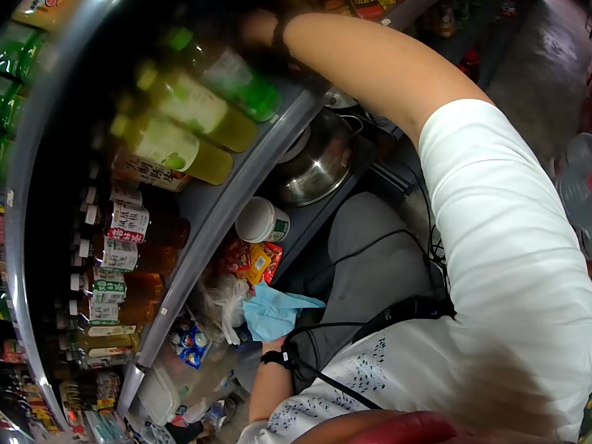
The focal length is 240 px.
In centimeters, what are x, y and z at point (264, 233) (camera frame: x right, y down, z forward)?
(-8.4, 2.9, 64.1)

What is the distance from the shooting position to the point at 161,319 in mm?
465

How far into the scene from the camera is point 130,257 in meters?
0.346

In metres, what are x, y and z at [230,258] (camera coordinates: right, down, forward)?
(-0.214, 0.116, 0.771)

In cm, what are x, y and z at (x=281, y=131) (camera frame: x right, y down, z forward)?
(-2.5, -14.6, 37.6)

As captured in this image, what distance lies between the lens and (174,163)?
317 mm

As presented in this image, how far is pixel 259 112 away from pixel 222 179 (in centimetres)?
12.9

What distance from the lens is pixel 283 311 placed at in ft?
2.081

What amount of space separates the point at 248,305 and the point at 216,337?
21.6 cm

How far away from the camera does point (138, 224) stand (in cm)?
33.7

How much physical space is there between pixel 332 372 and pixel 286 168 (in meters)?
0.558

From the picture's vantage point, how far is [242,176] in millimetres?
400

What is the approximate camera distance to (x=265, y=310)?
0.621 m

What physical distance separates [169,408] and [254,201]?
0.729 m

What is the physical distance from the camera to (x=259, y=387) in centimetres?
51.7

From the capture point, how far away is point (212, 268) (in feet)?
2.467

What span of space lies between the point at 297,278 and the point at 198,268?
635 mm
